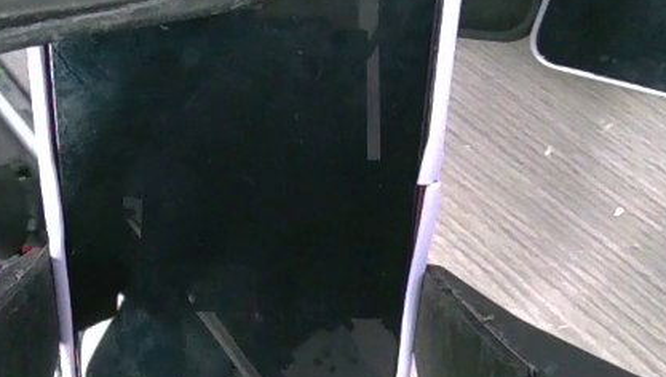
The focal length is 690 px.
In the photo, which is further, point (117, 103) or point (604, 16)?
point (604, 16)

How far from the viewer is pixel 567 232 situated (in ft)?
0.929

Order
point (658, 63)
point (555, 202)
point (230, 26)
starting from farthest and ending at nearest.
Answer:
point (555, 202) > point (658, 63) > point (230, 26)

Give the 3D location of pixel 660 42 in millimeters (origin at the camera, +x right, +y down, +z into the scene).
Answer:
(116, -52, 261)

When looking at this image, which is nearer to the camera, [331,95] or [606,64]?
[331,95]

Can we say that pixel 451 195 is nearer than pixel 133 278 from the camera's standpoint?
No

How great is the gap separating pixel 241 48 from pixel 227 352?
0.062m

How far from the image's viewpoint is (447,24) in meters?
0.118

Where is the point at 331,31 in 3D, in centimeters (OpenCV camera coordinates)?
(-0.1, -2.6, 11.6)

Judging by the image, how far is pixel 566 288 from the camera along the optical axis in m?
0.283

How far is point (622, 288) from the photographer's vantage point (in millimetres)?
273

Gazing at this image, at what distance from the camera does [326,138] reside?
12.4cm

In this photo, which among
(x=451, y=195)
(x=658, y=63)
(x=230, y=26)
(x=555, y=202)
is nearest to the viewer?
(x=230, y=26)

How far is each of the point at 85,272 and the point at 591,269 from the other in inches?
8.25

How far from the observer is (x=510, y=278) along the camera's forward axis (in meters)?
0.293

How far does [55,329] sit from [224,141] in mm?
51

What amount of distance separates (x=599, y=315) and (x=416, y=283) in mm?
165

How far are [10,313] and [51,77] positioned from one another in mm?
41

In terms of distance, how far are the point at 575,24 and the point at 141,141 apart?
206 millimetres

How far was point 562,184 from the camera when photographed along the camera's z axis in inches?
11.19

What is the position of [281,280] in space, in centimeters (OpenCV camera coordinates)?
(-1.0, 1.8, 13.4)

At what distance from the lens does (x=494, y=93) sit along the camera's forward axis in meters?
0.298

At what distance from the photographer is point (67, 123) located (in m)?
0.119
